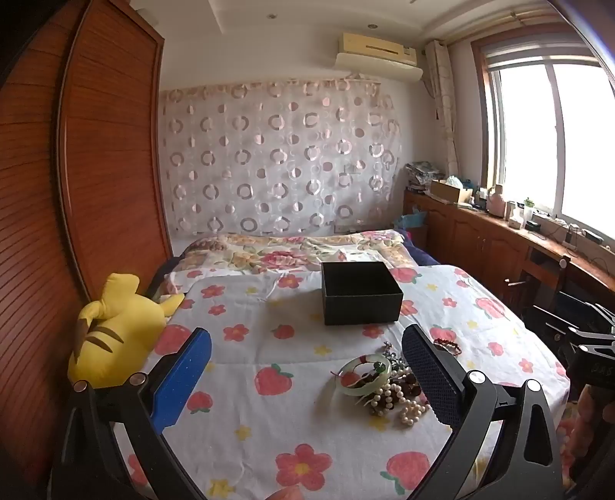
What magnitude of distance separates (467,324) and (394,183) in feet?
7.020

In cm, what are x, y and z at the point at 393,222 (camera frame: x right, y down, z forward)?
(82.4, -37.1, 214.1)

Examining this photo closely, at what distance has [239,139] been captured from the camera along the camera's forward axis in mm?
1845

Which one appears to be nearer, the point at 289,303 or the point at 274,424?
the point at 274,424

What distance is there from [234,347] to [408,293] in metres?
0.349

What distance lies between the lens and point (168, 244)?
4.047ft

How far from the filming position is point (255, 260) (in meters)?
1.246

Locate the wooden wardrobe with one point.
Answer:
[58,192]

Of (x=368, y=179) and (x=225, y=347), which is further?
(x=368, y=179)

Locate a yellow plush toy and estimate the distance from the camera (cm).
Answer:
(115,331), 44.9 cm

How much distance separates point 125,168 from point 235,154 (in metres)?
1.277

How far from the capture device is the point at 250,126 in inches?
71.33

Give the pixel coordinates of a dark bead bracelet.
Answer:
(447, 345)

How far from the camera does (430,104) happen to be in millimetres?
1874

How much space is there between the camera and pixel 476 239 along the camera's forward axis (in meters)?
1.350

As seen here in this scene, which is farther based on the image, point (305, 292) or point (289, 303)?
point (305, 292)

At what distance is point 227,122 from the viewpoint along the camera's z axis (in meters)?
1.761

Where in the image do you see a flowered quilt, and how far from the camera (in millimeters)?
(291, 250), 1393 millimeters

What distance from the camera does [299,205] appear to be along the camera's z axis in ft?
7.125

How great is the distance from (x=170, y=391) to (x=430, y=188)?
222.6 centimetres

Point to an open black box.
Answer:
[361, 292]

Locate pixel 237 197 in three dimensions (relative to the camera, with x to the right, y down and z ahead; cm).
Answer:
(-64.3, -59.3, 205.5)

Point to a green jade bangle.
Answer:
(363, 374)
